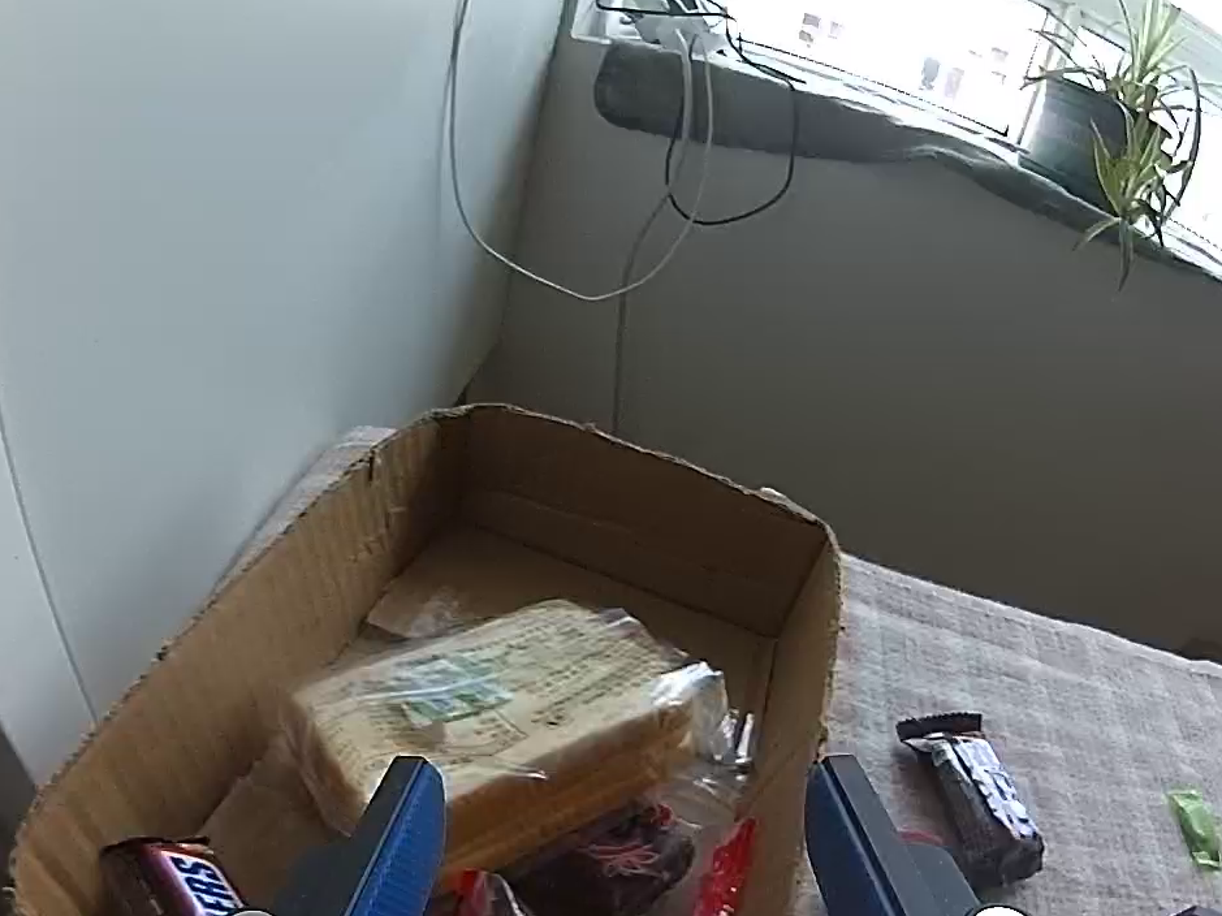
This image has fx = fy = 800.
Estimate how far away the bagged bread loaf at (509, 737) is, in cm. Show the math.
Real size ≈ 11.4 cm
Endpoints: (316, 799), (716, 672)
Size in pixels = √((716 − 316)² + (799 − 672)²) = 420 px
Depth = focal length × real size / size in pixels = 800 × 11.4 / 420 = 21.7 cm
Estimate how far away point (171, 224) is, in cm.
20.5
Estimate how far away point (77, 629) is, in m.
0.211
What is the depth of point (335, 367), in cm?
38.4
